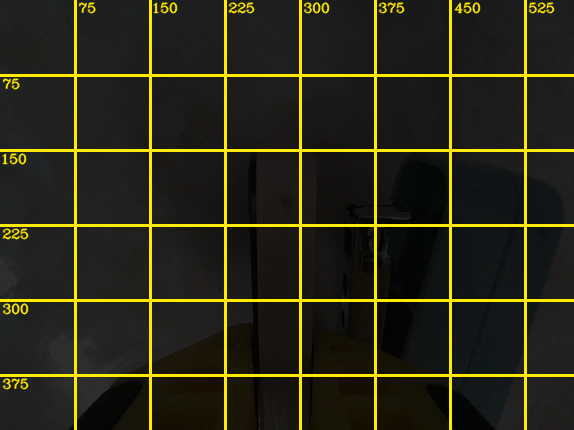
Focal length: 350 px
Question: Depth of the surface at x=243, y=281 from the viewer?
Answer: 11.6 centimeters, roughly.

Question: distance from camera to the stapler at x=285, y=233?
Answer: Its depth is about 6.9 centimeters.

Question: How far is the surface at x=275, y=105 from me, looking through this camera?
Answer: Roughly 10.5 centimeters from the viewpoint.

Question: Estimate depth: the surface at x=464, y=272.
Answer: 8.5 centimeters, roughly.

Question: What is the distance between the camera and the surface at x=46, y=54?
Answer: 8.7 centimeters, roughly.

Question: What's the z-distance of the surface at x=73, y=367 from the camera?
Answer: About 10.9 centimeters from the camera.

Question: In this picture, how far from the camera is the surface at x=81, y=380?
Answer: Estimated at 11.0 centimeters.

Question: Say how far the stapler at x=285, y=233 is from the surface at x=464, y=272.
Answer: Close to 4.7 centimeters.

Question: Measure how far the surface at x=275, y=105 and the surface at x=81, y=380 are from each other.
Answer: Approximately 10.5 centimeters.

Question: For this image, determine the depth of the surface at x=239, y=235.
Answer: 11.2 centimeters or so.

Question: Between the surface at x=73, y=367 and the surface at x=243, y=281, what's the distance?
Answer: approx 5.9 centimeters

